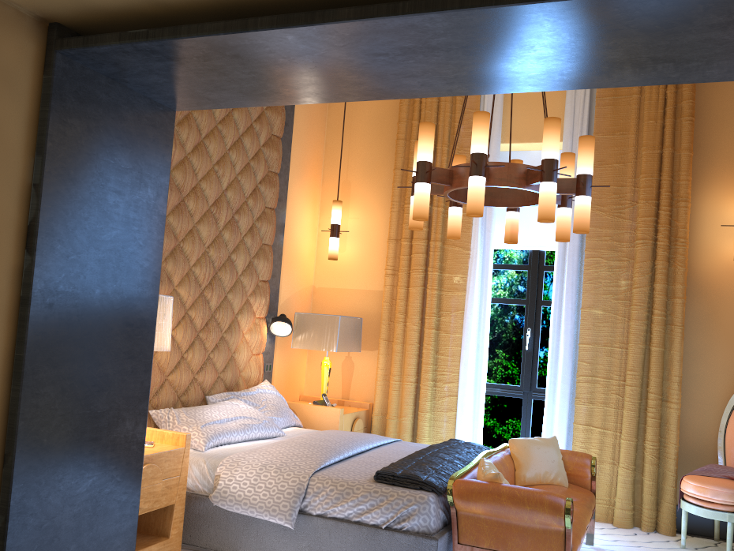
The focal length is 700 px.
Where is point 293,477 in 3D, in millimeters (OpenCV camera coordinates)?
(-392, 1084, 3738)

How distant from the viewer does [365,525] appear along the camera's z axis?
11.6 ft

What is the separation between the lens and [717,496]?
4454mm

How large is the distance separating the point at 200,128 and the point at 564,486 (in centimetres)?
340

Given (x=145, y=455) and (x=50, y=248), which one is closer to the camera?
(x=50, y=248)

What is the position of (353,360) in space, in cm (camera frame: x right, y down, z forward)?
(-12, 77, 631)

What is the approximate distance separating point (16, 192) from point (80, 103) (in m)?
0.37

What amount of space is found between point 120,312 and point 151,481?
1326mm

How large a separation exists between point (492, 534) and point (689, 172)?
3255mm

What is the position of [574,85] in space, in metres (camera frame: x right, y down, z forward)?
(0.63, -0.57, 2.11)

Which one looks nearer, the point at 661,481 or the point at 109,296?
the point at 109,296

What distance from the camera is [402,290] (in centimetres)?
596

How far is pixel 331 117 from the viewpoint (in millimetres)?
6647

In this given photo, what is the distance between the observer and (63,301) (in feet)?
7.38

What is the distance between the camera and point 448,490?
3501mm

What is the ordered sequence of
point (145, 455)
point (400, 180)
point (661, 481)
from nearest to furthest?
1. point (145, 455)
2. point (661, 481)
3. point (400, 180)

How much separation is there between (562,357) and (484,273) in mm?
942

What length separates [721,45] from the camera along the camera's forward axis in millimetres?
1755

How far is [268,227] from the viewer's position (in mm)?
5571

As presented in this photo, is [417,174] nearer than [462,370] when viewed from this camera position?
Yes

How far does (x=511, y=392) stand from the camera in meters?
5.98

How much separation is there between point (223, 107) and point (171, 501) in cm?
213

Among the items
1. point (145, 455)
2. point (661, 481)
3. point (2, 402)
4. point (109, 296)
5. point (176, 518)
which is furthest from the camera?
point (661, 481)
